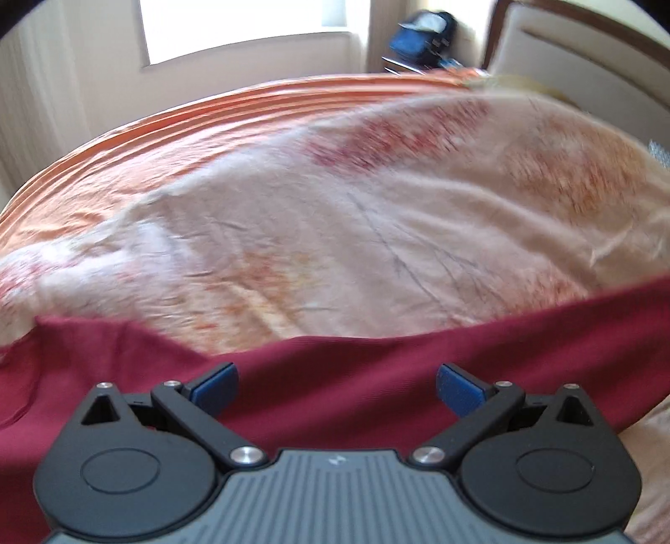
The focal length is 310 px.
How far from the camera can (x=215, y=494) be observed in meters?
0.047

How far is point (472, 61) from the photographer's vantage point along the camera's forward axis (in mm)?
1284

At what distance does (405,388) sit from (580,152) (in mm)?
382

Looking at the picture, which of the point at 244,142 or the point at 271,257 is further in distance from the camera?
the point at 244,142

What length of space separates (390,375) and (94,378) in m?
0.209

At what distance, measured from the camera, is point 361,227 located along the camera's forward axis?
281 millimetres

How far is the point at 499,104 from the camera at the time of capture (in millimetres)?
336

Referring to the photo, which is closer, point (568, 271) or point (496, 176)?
point (568, 271)

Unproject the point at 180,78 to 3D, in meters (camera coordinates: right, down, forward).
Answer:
(-1.058, -1.405, 1.517)

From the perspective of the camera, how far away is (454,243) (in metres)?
0.264

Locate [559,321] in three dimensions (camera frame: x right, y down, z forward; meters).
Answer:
(0.179, 0.024, 0.212)

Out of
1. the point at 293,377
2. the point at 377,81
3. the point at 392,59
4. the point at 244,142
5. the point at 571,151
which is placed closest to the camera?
the point at 293,377

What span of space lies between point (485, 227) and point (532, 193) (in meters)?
0.088

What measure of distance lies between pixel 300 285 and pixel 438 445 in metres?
0.203

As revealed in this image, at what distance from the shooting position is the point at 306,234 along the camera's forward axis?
0.284 metres

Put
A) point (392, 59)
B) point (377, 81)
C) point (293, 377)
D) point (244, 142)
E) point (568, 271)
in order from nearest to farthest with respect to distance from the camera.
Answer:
point (293, 377), point (568, 271), point (244, 142), point (377, 81), point (392, 59)

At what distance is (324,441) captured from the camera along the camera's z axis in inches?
6.37

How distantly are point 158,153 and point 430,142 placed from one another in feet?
2.214

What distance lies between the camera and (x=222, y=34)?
4.901 ft

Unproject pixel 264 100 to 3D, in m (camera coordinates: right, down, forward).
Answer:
(-0.232, -0.575, 0.801)

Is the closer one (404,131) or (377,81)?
(404,131)

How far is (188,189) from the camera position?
32.3 centimetres

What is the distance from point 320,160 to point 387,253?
0.510 feet
